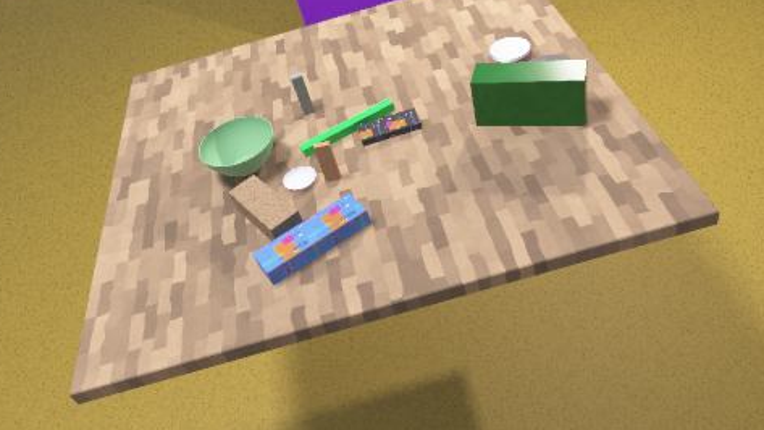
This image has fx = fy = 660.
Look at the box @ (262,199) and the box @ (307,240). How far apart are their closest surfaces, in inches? 0.3 in.
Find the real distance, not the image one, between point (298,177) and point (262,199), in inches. 4.4 in.
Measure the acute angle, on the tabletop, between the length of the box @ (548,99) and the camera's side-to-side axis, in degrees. 15°.
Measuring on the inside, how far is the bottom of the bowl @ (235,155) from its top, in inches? 2.4 in.
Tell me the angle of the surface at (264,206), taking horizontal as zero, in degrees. 0°.
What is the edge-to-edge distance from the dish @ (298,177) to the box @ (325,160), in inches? 0.7 in.
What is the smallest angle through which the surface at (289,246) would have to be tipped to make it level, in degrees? 1°.
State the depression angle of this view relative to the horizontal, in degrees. 44°.
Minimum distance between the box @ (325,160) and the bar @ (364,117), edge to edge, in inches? 3.2 in.
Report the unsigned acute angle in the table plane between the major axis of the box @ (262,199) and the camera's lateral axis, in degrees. 50°.
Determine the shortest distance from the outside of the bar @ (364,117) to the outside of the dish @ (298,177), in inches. 1.4 in.
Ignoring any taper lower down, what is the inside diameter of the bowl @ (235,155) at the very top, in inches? 5.6 in.
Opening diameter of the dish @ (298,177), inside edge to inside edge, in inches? 2.3 in.
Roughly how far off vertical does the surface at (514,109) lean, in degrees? 0°.
